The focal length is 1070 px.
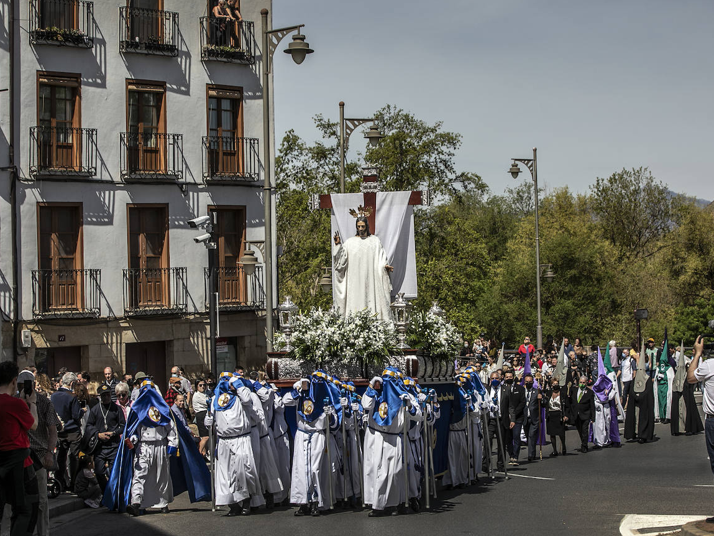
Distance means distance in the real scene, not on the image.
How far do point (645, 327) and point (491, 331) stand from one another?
24.2ft

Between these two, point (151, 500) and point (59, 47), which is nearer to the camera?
point (151, 500)

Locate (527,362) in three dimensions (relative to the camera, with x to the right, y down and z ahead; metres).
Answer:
(4.31, 2.40, 27.06)

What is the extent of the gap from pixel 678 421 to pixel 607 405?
3.32 m

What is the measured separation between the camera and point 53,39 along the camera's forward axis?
26.7 m

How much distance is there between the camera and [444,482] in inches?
614

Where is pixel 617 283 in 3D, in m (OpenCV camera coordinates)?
(13.34, 0.81, 54.55)

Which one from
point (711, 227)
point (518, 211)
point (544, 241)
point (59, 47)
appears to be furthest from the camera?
point (518, 211)

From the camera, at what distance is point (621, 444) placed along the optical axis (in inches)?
894

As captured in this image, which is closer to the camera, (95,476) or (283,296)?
(95,476)

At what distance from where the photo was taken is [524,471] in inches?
709

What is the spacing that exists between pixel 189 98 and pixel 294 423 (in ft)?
51.9

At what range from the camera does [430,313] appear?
16.6 metres

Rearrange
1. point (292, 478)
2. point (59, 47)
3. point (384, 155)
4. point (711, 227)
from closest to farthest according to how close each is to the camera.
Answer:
point (292, 478), point (59, 47), point (384, 155), point (711, 227)

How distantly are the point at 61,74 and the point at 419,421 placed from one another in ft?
55.6

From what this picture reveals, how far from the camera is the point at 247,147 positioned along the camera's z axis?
30004 millimetres

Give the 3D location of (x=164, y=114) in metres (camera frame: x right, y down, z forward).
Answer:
(-5.15, -4.13, 28.68)

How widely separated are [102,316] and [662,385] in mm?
14087

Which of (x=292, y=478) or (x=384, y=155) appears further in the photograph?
(x=384, y=155)

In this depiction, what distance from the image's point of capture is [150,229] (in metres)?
28.6

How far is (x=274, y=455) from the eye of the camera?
1446 centimetres

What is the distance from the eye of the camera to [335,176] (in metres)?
39.4

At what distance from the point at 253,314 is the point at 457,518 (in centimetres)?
1763
